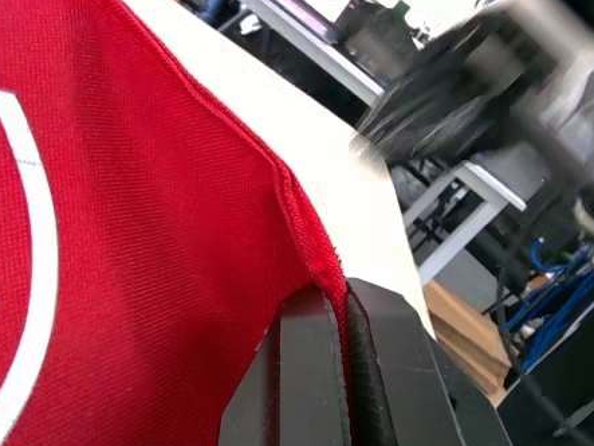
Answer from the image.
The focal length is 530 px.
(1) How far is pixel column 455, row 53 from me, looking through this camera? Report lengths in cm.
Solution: approximately 19.6 cm
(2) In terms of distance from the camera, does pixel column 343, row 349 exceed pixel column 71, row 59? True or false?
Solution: false
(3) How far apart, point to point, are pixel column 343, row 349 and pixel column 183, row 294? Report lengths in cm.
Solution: approximately 4.4 cm
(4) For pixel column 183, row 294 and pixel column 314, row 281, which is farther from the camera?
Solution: pixel column 183, row 294
